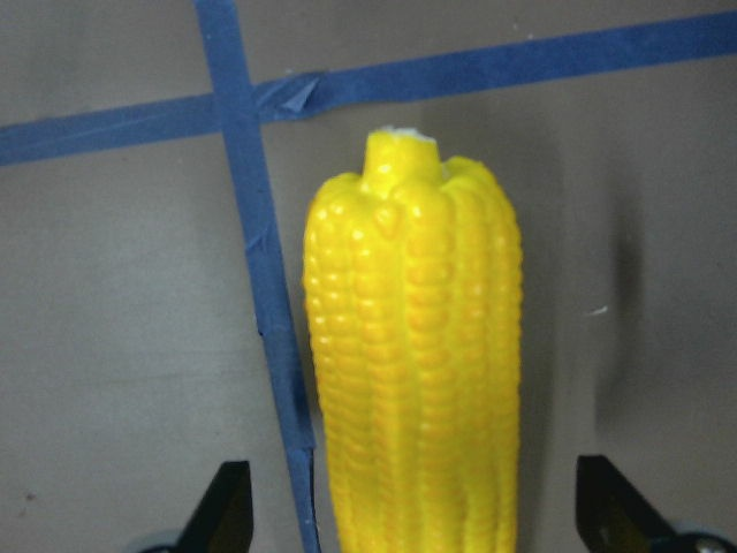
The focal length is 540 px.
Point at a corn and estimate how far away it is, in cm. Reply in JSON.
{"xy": [412, 281], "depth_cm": 10.3}
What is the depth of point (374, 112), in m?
0.14
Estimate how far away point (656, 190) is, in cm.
14.3
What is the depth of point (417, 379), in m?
0.11
